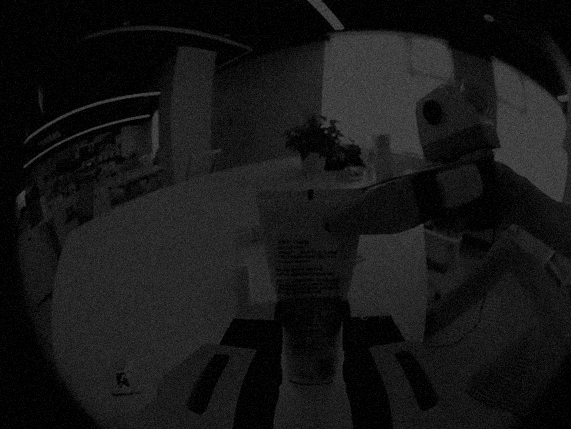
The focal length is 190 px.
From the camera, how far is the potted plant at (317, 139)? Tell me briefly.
It's roughly 95.1 centimetres from the lens.

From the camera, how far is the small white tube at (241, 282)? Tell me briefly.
25.1 centimetres or so.

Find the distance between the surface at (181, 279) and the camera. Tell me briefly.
Around 27.3 centimetres.

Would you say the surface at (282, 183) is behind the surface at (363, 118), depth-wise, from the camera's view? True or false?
false

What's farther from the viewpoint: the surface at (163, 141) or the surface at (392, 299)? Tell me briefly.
The surface at (163, 141) is further away.

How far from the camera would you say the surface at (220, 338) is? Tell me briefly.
Roughly 18.8 centimetres.

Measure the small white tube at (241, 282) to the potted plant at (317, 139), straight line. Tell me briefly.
Somewhere around 89.0 centimetres.

